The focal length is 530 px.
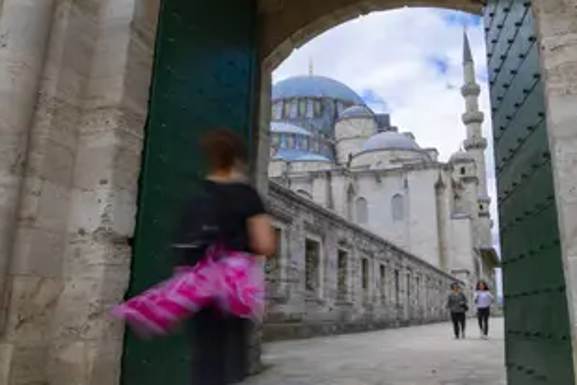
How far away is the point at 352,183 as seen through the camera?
37916 mm

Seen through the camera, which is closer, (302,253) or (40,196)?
(40,196)

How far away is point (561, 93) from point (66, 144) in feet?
11.6

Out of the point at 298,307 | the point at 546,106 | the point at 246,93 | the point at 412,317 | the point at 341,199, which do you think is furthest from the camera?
the point at 341,199

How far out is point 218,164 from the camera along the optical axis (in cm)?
279

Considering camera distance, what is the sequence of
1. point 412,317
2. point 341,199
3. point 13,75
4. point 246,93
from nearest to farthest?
point 13,75
point 246,93
point 412,317
point 341,199

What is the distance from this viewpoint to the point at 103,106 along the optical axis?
4308 mm

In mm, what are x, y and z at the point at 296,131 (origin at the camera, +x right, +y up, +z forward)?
(810, 5148, 43697)

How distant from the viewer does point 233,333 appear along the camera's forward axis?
102 inches

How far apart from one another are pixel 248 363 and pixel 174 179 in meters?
2.28

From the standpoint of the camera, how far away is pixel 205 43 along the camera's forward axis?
5.38m

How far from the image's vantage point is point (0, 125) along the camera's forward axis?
3.83 m

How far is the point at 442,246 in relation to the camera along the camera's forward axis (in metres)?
36.2

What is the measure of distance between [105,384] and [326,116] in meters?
46.6

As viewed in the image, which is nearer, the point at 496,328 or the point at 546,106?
the point at 546,106

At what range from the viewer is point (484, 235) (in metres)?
39.5

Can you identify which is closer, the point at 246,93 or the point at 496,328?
the point at 246,93

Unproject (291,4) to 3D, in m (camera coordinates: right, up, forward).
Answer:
(0.05, 2.49, 6.89)

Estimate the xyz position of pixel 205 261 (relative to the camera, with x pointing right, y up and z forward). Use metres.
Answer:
(-0.38, -0.32, 2.54)

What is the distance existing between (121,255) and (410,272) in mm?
22823

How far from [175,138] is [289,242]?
346 inches

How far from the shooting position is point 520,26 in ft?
12.6

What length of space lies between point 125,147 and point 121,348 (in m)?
1.52
